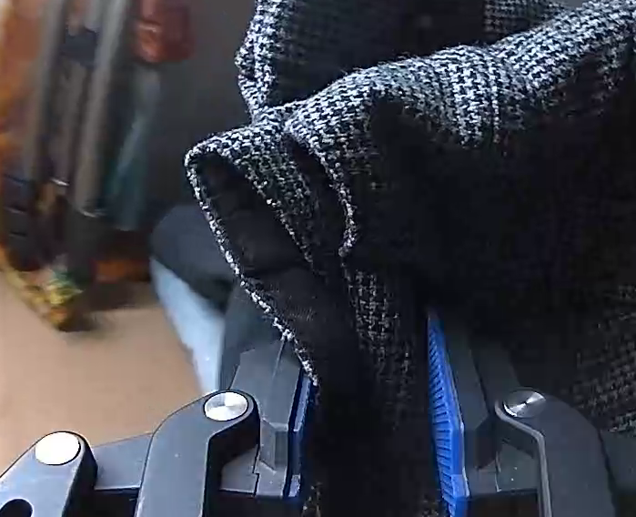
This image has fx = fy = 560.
true distance the spot at pixel (120, 98) to the spot at pixel (230, 10)	10.4 centimetres.
the pants at (523, 131) distance to camera	9.2 centimetres.
depth at the spot at pixel (488, 448)	7.6 centimetres.
